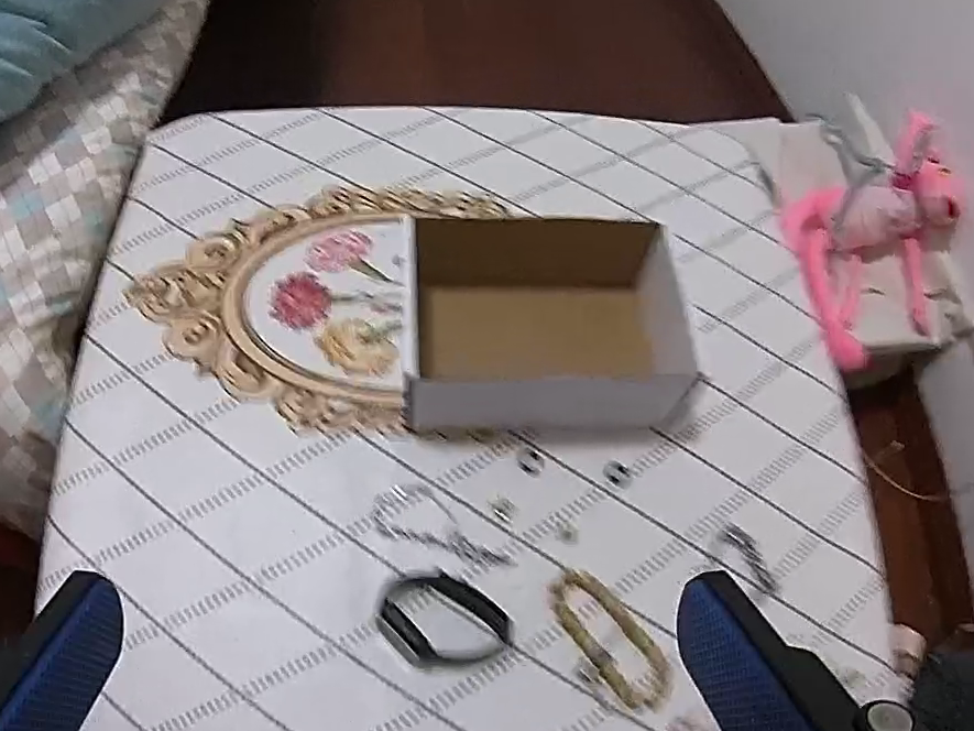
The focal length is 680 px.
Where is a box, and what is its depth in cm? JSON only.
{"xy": [539, 323], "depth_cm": 47.1}
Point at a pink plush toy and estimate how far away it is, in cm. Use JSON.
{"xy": [832, 224], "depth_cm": 81.2}
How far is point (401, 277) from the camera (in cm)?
49.1
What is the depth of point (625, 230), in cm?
43.9
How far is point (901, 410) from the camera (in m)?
0.886
